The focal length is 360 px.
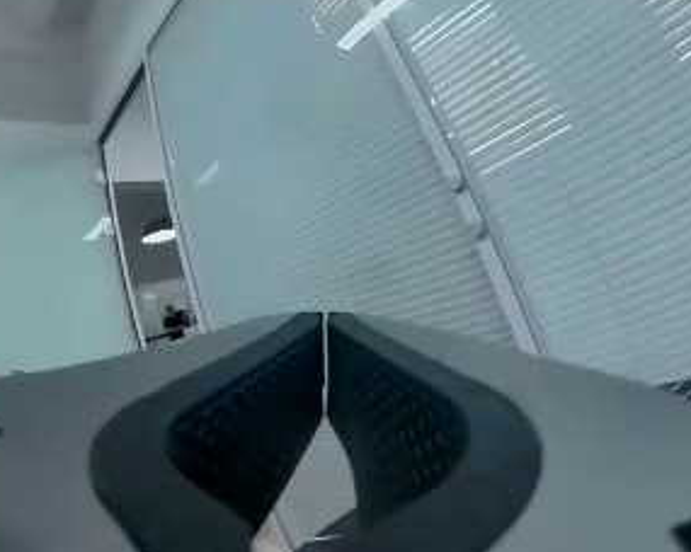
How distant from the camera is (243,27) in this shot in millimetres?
940

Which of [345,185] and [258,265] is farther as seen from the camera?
[258,265]

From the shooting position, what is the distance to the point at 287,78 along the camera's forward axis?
885mm

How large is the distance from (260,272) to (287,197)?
267mm

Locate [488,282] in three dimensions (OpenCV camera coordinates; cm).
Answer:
(27.8, 2.1, 72.3)

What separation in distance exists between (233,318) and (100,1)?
2325 mm

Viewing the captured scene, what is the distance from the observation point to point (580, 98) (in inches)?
20.22

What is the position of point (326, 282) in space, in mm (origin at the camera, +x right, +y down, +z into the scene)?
(-49, 16, 974)

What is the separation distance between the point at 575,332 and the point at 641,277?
15.3 centimetres

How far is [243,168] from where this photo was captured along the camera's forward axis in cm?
107.5

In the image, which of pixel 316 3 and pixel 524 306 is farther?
pixel 316 3

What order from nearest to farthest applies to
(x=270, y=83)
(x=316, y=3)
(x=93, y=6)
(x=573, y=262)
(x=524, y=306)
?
(x=573, y=262) < (x=524, y=306) < (x=316, y=3) < (x=270, y=83) < (x=93, y=6)

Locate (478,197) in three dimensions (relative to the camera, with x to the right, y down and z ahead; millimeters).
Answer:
(256, -139, 676)

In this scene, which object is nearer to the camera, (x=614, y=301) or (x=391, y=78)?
(x=614, y=301)

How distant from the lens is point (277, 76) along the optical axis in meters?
0.906

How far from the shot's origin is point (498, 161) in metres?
0.637

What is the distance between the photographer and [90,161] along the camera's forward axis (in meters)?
1.934

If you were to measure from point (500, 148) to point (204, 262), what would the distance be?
107.3 centimetres

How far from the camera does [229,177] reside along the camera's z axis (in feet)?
3.707

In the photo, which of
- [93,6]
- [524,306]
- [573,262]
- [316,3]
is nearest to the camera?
[573,262]

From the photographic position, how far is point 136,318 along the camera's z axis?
200.6 centimetres

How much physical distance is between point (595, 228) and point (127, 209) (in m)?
2.444

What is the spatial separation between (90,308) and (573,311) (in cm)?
214.6
